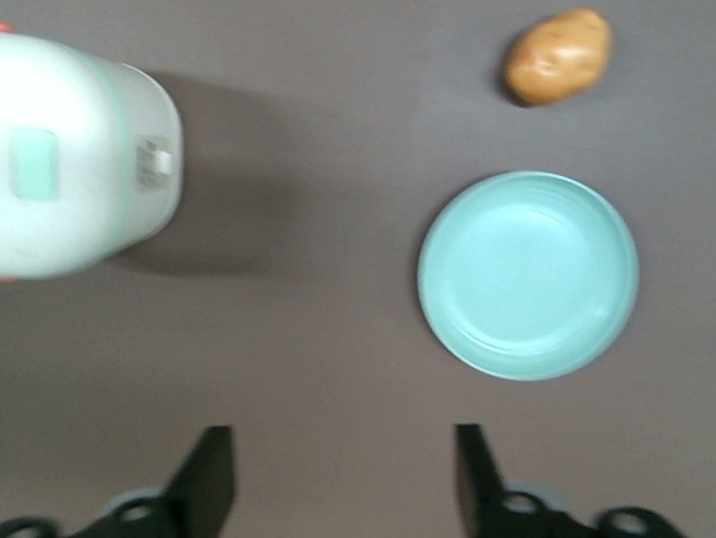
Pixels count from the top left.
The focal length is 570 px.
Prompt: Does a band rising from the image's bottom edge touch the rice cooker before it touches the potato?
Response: Yes.

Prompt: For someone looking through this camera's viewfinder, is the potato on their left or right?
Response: Right.

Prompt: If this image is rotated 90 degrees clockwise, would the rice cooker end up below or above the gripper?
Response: Above.

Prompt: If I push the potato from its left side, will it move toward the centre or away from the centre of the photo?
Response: Away from the centre.

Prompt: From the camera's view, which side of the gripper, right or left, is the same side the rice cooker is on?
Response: Left.

